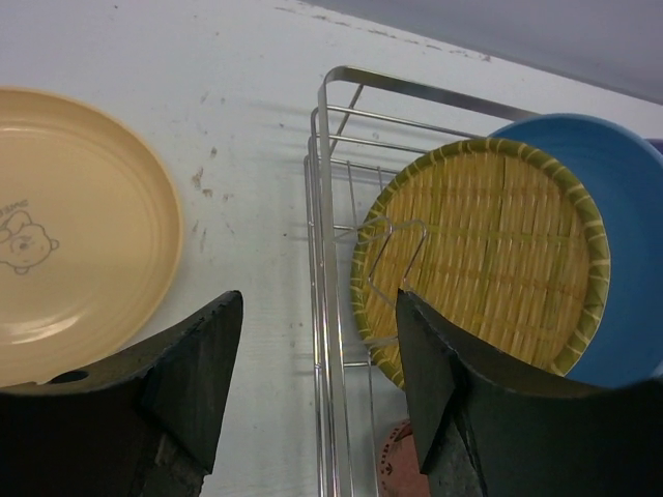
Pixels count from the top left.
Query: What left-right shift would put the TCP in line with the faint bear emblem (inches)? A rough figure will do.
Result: Just about 8 in left.
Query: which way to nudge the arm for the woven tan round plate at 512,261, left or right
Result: Right for the woven tan round plate at 512,261.
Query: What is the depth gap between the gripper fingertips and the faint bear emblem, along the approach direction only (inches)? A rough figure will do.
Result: It's 4 in.
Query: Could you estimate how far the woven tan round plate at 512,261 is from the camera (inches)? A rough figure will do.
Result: 10 in.
